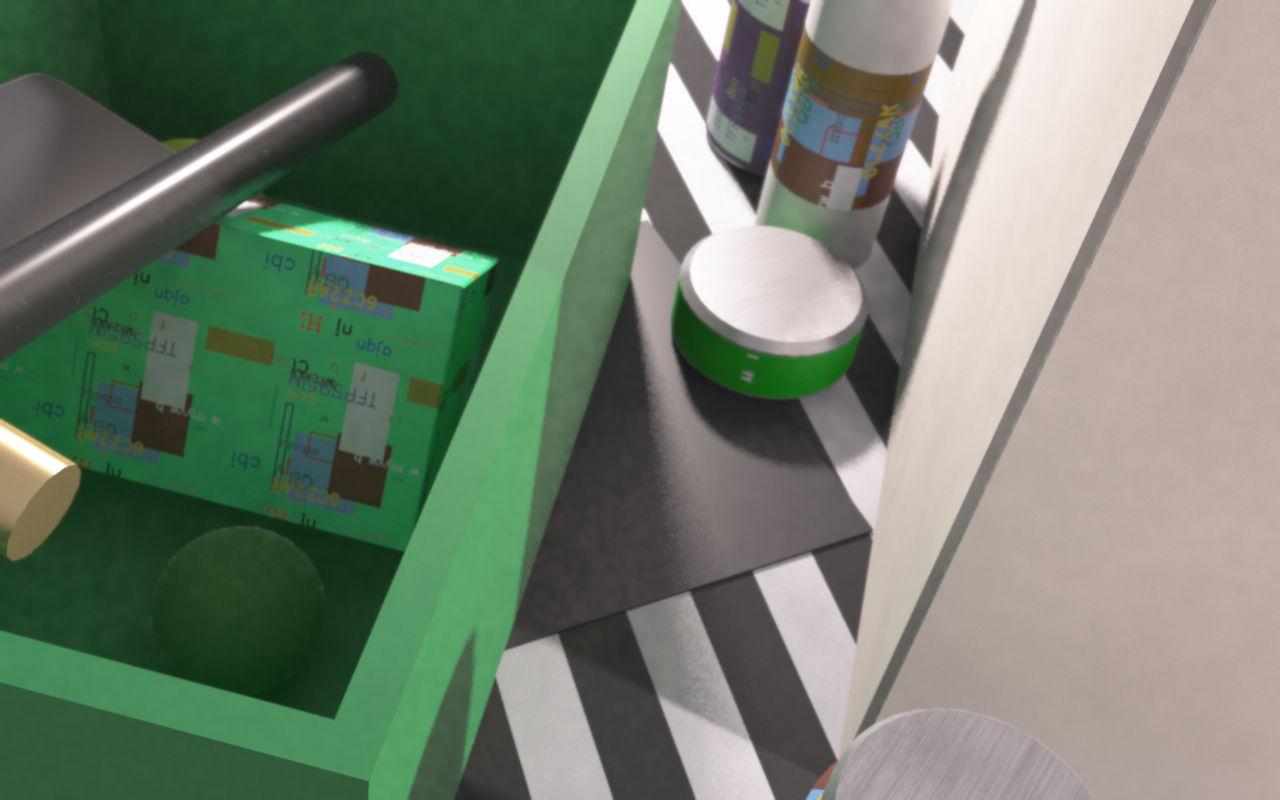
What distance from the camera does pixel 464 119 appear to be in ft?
2.13

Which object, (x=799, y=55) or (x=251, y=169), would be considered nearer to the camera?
(x=251, y=169)

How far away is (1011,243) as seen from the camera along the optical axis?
0.46 meters

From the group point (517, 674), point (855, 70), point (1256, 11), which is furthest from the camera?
point (855, 70)

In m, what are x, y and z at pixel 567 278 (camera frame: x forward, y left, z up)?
(0.448, 0.022, 0.036)

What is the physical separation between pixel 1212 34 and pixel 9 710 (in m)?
0.29

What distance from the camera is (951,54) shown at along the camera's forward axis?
89.0cm

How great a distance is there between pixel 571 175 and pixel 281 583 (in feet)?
0.53

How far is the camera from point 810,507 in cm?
61.9

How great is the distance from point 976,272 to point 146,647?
12.53 inches

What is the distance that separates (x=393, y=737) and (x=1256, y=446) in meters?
0.23

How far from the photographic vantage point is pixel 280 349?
0.52 metres

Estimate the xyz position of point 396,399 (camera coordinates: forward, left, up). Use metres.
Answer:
(0.517, 0.084, 0.000)

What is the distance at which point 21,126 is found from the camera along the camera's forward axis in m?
0.50

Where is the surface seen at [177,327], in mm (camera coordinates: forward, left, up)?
(519, 160, 25)

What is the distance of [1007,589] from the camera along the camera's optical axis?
0.44 m

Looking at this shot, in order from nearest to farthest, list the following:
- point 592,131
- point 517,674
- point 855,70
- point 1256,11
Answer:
1. point 1256,11
2. point 592,131
3. point 517,674
4. point 855,70

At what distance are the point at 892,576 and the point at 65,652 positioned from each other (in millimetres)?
293

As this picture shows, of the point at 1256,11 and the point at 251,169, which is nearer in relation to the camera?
the point at 1256,11

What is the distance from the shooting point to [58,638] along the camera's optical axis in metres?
0.52

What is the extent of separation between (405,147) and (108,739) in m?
0.39

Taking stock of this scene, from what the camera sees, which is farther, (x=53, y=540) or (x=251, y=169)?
(x=53, y=540)

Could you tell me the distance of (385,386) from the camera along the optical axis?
0.52 m
